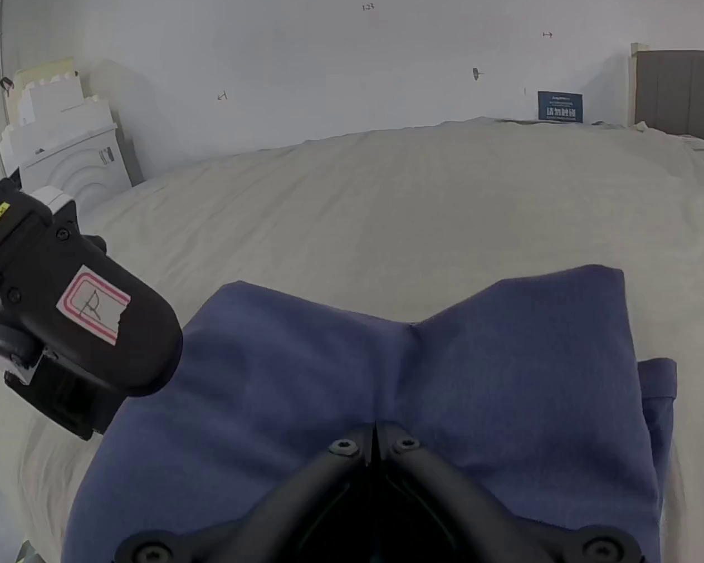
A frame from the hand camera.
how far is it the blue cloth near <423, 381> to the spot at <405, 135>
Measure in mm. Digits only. 755
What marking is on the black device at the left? A white sticker with a red border
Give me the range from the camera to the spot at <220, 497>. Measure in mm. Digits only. 99
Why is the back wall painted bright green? It isn't; the wall is whitish.
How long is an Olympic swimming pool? 50 metres
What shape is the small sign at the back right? It is a rectangle.
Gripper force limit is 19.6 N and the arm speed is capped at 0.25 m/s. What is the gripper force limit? 19.6 N
